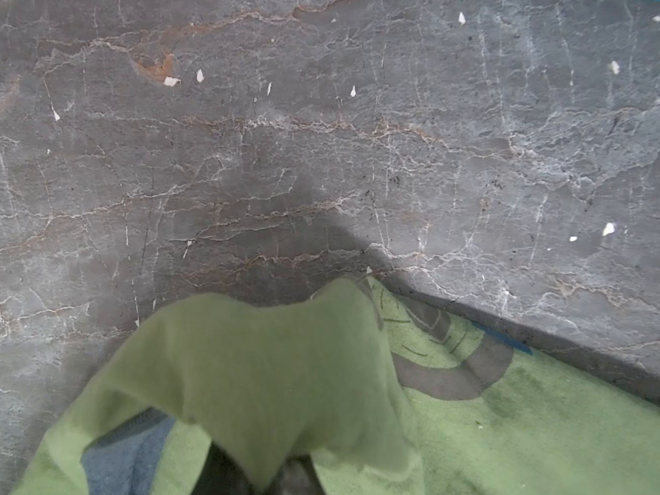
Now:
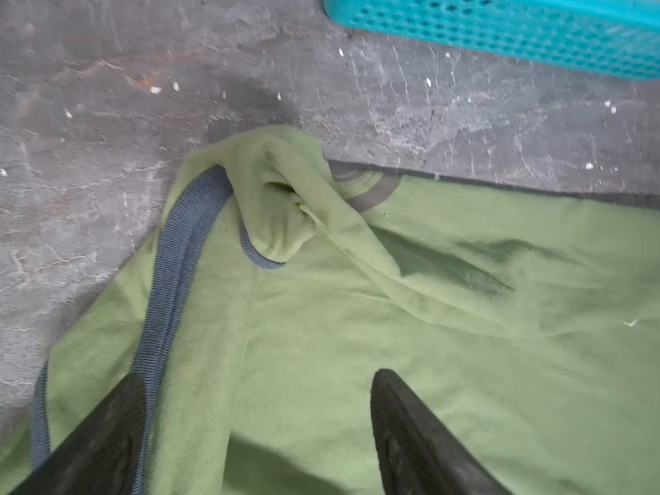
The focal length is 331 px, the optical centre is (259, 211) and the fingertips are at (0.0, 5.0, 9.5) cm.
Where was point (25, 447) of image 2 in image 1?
out of view
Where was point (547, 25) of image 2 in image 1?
out of view
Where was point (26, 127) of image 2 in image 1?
[4, 133]
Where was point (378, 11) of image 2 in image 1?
out of view
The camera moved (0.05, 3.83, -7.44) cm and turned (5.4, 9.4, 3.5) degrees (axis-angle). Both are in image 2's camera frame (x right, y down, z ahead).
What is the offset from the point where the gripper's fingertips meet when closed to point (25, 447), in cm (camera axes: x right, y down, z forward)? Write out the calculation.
In image 1: out of view, so can't triangulate
Estimated depth: about 20.0 cm
Right of the camera: about -14.1 cm
Down from the camera: about 13.4 cm
From the fingertips = (right, down, depth) - fingertips = (-14.1, 13.4, 20.0) - (0.0, 5.0, 9.5) = (-14.1, 8.4, 10.5) cm
Would the fingertips close on that exact spot? no
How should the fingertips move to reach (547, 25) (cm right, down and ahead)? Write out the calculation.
In image 1: out of view, so can't triangulate
Estimated depth: about 19.5 cm
Right of the camera: about 17.1 cm
Down from the camera: about -10.3 cm
From the fingertips = (right, down, depth) - fingertips = (17.1, -10.3, 19.5) - (0.0, 5.0, 9.5) = (17.1, -15.3, 10.0) cm
Would the fingertips close on that exact spot? no
